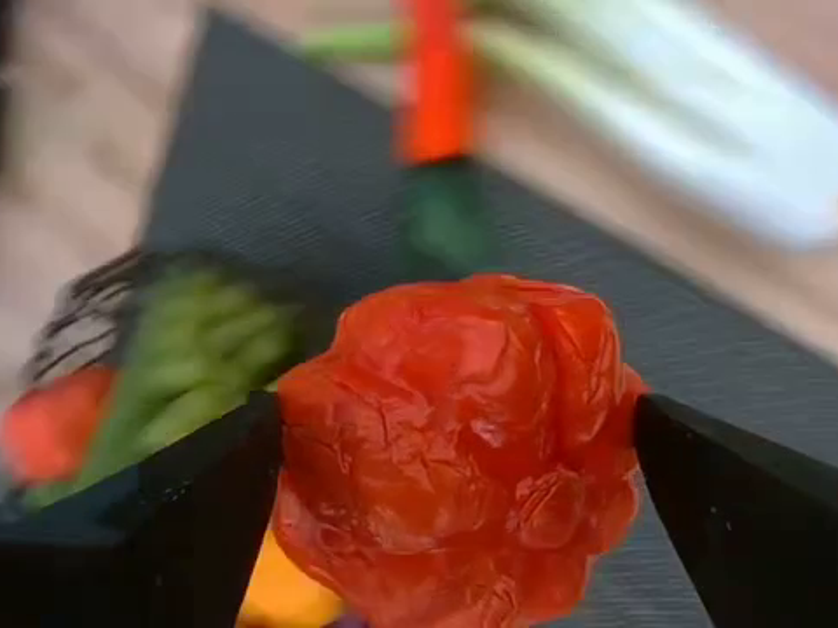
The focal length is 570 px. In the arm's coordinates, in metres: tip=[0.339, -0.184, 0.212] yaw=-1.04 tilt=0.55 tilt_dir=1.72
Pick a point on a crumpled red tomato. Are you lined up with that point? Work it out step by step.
Crumpled red tomato: at (458, 443)
Going straight down, the gripper lands at: (466, 416)
Gap right in the picture ≈ 0.004 m
Gap up in the picture ≈ 0.000 m
Picture right, in the arm's axes = (cos(yaw), sin(yaw)) = (cos(-1.04), sin(-1.04)) = (0.506, -0.862)
Picture up, in the arm's axes = (-sin(yaw), cos(yaw)) = (0.862, 0.506)
Move = gap right × picture right + gap up × picture up = 0.004 × (0.506, -0.862) + 0.000 × (0.862, 0.506) = (0.002, -0.003) m
New position = tip + move = (0.339, -0.184) + (0.002, -0.003) = (0.341, -0.187) m
Length of the move = √(0.002² + (-0.003)²) = 0.004 m
Lined up (within 0.02 m)? 0.004 < 0.02, so yes
